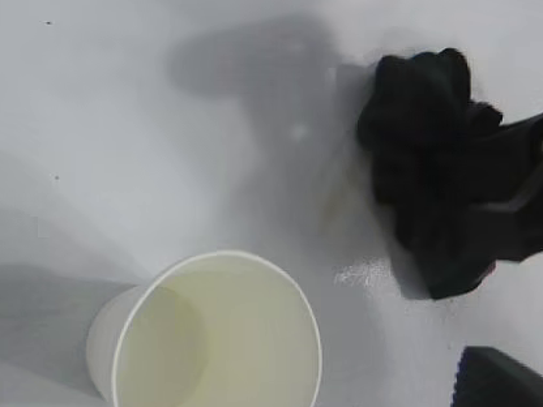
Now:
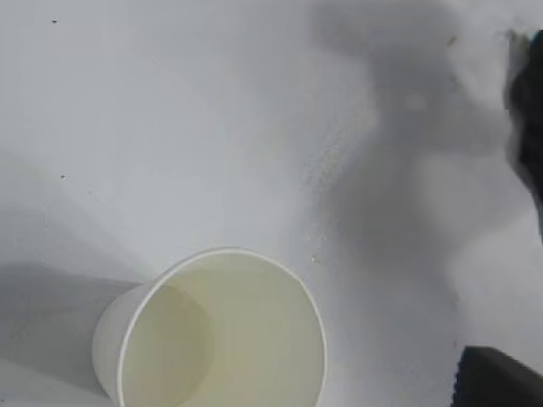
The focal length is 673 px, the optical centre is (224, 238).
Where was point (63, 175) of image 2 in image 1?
[58, 177]
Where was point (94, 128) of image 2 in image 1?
[89, 130]
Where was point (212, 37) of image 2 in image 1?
[206, 40]
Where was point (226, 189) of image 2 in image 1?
[220, 191]
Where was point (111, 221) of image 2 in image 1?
[106, 222]
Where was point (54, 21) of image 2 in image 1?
[49, 24]
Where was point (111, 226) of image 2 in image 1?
[106, 228]
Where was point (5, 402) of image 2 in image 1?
[0, 404]
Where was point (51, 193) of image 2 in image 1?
[46, 195]
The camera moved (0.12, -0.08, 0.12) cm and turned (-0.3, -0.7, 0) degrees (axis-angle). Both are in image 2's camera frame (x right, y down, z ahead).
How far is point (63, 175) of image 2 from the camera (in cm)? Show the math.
Same point in image 1: (58, 177)
Lens distortion: small
With the camera's turn undone = (58, 177) rotated by (0.3, 0.7, 0) degrees = (67, 174)
Parallax in x = 67 − 63 = 4 px, too small to triangulate
Depth ≈ 27.1 cm
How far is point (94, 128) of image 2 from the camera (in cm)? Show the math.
Same point in image 1: (89, 130)
Lens distortion: small
With the camera's turn undone = (89, 130) rotated by (0.3, 0.7, 0) degrees = (97, 127)
Parallax in x = 97 − 94 = 3 px, too small to triangulate
Depth ≈ 27.8 cm
